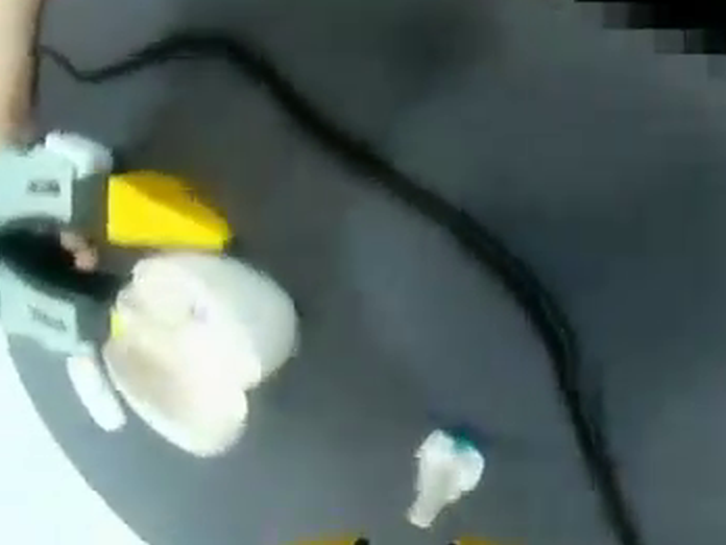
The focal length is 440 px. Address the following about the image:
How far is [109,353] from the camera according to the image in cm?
13.1

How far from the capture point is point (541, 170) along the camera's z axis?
0.089 m

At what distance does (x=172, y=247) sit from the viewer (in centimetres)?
14.0

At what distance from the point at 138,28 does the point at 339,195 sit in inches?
4.69

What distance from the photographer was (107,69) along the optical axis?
0.527ft

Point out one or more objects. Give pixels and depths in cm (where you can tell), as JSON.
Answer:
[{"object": "black cable", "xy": [541, 303]}, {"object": "small white earphone", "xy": [443, 475], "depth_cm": 11.8}, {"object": "open white charging case", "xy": [197, 347], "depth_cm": 12.9}]

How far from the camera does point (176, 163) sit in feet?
0.497

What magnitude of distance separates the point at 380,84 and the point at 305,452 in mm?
140

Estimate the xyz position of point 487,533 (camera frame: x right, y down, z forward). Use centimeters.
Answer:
(4.3, 9.3, 13.3)

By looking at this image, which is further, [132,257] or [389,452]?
[132,257]

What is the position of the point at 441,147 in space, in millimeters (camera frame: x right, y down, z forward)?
(18, -30, 100)

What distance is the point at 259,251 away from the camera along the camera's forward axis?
0.142 meters

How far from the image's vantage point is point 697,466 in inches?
3.32

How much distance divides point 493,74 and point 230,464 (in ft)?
0.714

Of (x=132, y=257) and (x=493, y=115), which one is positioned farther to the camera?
(x=132, y=257)

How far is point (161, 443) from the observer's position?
0.867 ft

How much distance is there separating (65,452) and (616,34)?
86.5 centimetres
